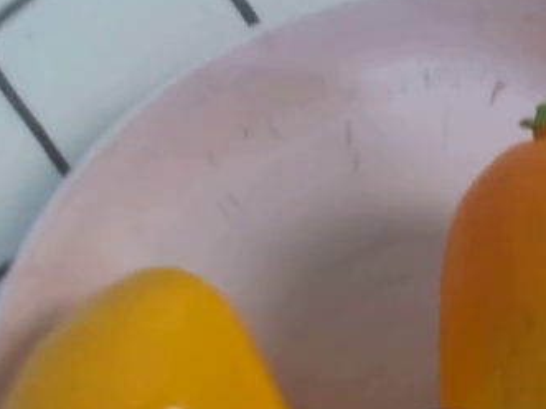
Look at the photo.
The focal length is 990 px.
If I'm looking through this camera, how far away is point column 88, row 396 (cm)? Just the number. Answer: 15.5
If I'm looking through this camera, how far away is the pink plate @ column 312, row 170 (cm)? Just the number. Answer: 19.4
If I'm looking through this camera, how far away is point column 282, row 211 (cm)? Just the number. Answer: 19.5
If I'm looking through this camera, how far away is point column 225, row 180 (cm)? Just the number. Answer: 19.7
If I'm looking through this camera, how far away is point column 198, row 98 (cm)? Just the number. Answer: 18.8
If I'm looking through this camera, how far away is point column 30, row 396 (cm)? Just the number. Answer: 16.1
